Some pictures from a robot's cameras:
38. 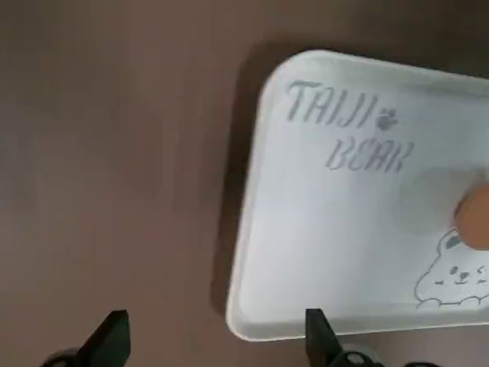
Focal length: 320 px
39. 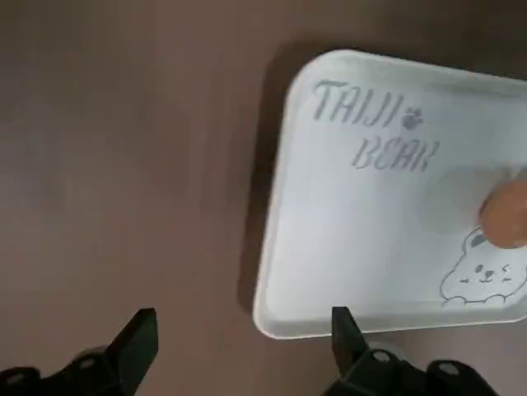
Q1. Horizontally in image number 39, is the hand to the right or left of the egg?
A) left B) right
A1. A

